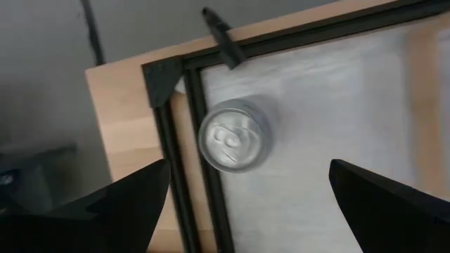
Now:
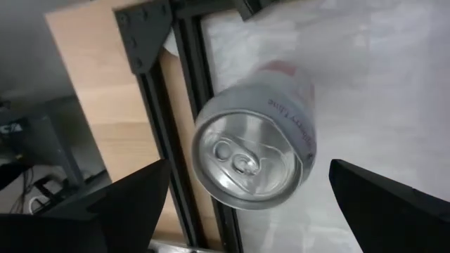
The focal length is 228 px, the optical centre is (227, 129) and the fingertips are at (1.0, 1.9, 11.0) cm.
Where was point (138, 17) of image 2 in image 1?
[158, 68]
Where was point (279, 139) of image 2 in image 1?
[250, 127]
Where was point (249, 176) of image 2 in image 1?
[236, 149]
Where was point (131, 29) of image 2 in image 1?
[152, 77]
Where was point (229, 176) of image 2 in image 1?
[224, 152]
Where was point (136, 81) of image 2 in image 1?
[152, 112]
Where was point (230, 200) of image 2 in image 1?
[225, 170]
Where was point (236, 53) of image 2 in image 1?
[226, 91]
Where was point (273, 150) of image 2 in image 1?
[248, 131]
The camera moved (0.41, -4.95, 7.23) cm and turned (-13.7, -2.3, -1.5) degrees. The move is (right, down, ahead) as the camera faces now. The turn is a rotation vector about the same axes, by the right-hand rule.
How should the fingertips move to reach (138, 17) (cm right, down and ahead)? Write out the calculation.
Same point in image 1: (158, 68)
Lens distortion: small
With the camera's turn undone = (158, 68) rotated by (13.7, 2.3, 1.5) degrees = (164, 4)
Parallax in x = 164 - 138 = 26 px
Pixels from centre = 164 - 227 = -63 px
Depth = (focal length * move right - pixels from centre * move ahead) / parallax = (228 * 0.41 - (-63) * 7.23) / 26 = (93.48 - (-455.49)) / 26 = 548.97 / 26 = 21.1 cm
Right of the camera = (x - centre x) * depth / focal length = (138 - 227) * 21.1 / 228 = -8.2 cm
Down from the camera = (y - centre y) * depth / focal length = (17 - 129) * 21.1 / 228 = -10.4 cm
From the fingertips = (right, down, depth) - fingertips = (-8.2, -10.4, 21.1) - (1.0, 1.9, 11.0) = (-9.2, -12.3, 10.1) cm
Between the fingers? no
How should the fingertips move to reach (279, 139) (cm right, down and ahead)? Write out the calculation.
Same point in image 1: (250, 127)
Lens distortion: small
With the camera's turn undone = (250, 127) rotated by (13.7, 2.3, 1.5) degrees = (261, 72)
Parallax in y = 72 - 139 = -67 px
Pixels from centre = 72 - 129 = -57 px
Depth = (focal length * move down - pixels from centre * move ahead) / parallax = (228 * (-4.95) - (-57) * 7.23) / (-67) = (-1128.6 - (-412.11)) / (-67) = -716.49 / (-67) = 10.7 cm
Right of the camera = (x - centre x) * depth / focal length = (279 - 227) * 10.7 / 228 = 2.4 cm
Down from the camera = (y - centre y) * depth / focal length = (139 - 129) * 10.7 / 228 = 0.5 cm
From the fingertips = (right, down, depth) - fingertips = (2.4, 0.5, 10.7) - (1.0, 1.9, 11.0) = (1.4, -1.4, -0.3) cm
Between the fingers? maybe
